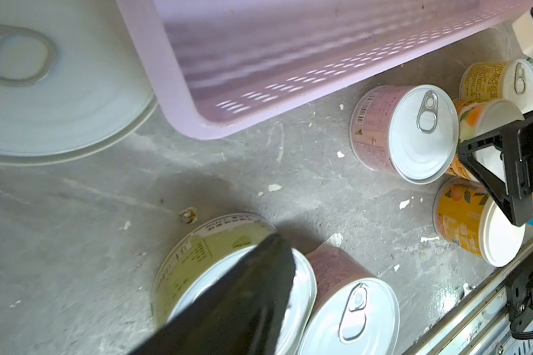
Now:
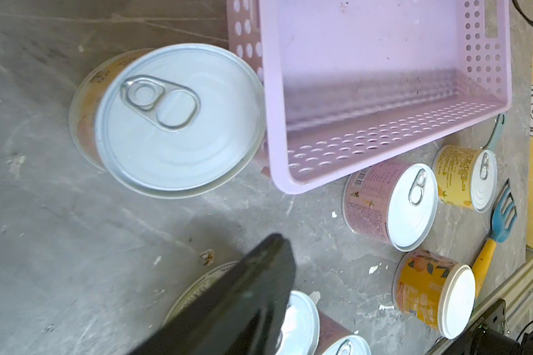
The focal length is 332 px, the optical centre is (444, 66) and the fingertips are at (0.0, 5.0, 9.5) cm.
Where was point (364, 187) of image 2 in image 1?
[365, 123]
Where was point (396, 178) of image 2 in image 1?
[393, 107]
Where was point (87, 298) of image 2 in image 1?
[53, 270]
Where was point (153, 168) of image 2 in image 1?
[19, 134]
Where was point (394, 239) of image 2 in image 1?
[405, 172]
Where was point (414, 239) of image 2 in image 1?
[436, 169]
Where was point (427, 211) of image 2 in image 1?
[447, 136]
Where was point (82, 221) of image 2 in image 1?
[17, 198]
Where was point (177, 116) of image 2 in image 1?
[23, 65]
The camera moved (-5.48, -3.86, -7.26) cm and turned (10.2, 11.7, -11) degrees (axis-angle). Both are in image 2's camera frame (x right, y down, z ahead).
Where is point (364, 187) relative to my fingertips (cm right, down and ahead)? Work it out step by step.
Match in image 1: (365, 123)
Lens distortion: small
With the camera's turn undone = (365, 123) rotated by (-10.2, -11.7, 11) degrees = (266, 168)
Shift in x = 266 - 364 = -98 px
Pixels from centre = 266 - 444 = -178 px
Depth = (focal length * move right - pixels from centre * move ahead) / shift = (332 * (-5.48) - (-178) * (-7.26)) / (-98) = (-1819.36 - 1292.28) / (-98) = -3111.64 / (-98) = 31.8 cm
Right of the camera: about -7.6 cm
Down from the camera: about 10.9 cm
Offset = (right, down, depth) - fingertips = (-7.6, 10.9, 31.8) - (0.0, 5.0, 9.5) = (-7.6, 5.9, 22.3) cm
Would closing now pinch that exact spot? no
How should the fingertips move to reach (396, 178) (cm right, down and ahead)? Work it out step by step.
Match in image 1: (393, 107)
Lens distortion: small
With the camera's turn undone = (393, 107) rotated by (-10.2, -11.7, 11) degrees = (303, 154)
Shift in x = 303 - 396 = -93 px
Pixels from centre = 303 - 444 = -141 px
Depth = (focal length * move right - pixels from centre * move ahead) / shift = (332 * (-5.48) - (-141) * (-7.26)) / (-93) = (-1819.36 - 1023.66) / (-93) = -2843.02 / (-93) = 30.6 cm
Right of the camera: about -4.4 cm
Down from the camera: about 9.7 cm
Offset = (right, down, depth) - fingertips = (-4.4, 9.7, 30.6) - (0.0, 5.0, 9.5) = (-4.4, 4.7, 21.1) cm
Would closing now pinch that exact spot? no
